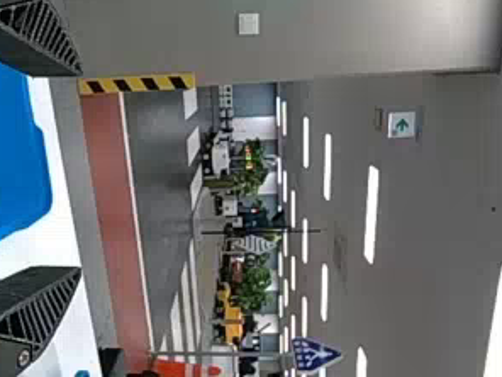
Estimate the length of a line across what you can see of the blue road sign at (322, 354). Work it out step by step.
Physical size ≈ 45.6 cm
Endpoints: (294, 354), (340, 354)
Size in pixels = 340 - 294 = 46 px
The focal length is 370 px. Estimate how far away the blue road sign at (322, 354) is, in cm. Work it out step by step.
Distance = focal length × physical size / size in pixels = 370 × 45.6 / 46 = 366.8 cm
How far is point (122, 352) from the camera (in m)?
2.180
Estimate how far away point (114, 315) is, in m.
2.995
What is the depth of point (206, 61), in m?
2.353
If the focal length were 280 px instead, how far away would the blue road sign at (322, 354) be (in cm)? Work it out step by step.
Distance = focal length × physical size / size in pixels = 280 × 45.6 / 46 = 277.6 cm
